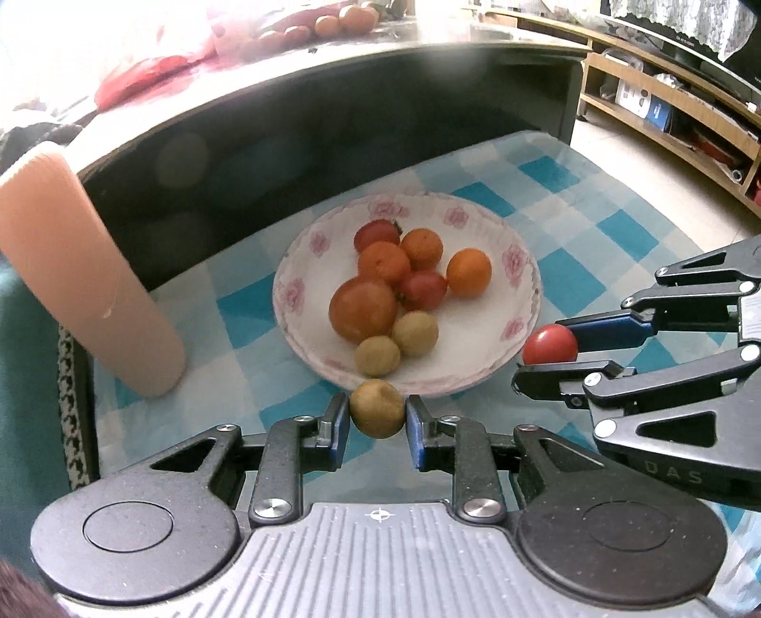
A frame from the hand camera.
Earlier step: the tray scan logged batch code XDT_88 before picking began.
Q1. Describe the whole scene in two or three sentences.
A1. A floral-rimmed white plate holding small red, orange and tan fruits sits on a blue and white checked tablecloth. A gripper in the foreground holds a round tan fruit, while another gripper on the right holds a small red one. A peach-coloured cylinder stands on the left, and a wooden shelf unit is visible in the background.

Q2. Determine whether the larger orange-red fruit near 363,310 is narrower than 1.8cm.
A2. no

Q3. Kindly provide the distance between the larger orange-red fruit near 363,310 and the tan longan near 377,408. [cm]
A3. 7.6cm

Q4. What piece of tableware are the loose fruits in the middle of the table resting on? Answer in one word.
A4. Plate

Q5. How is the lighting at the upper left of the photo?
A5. It is very bright and washed out, with a hazy glare.

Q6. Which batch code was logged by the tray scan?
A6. Batch code XDT_88

